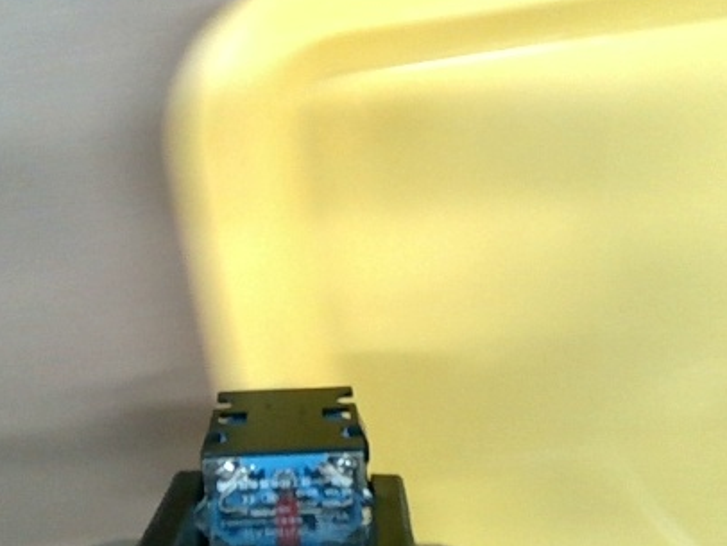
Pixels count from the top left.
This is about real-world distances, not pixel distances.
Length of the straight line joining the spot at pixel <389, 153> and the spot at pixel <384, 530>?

9.4 cm.

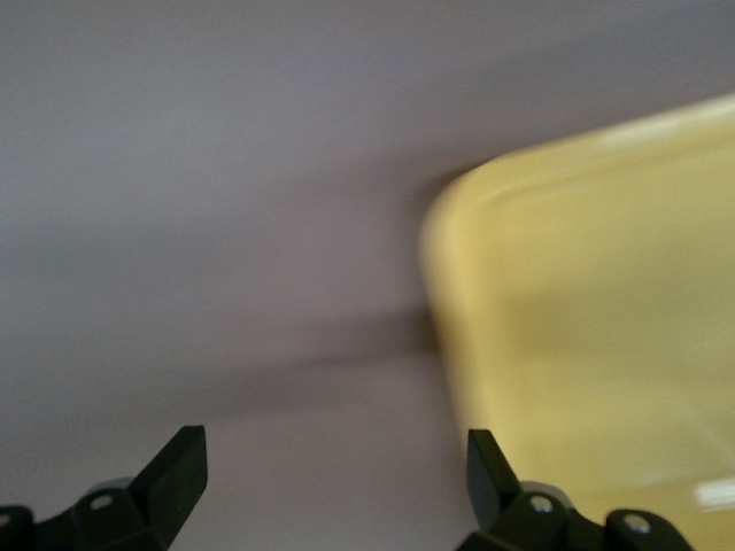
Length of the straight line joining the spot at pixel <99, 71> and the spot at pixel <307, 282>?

14.3 cm.

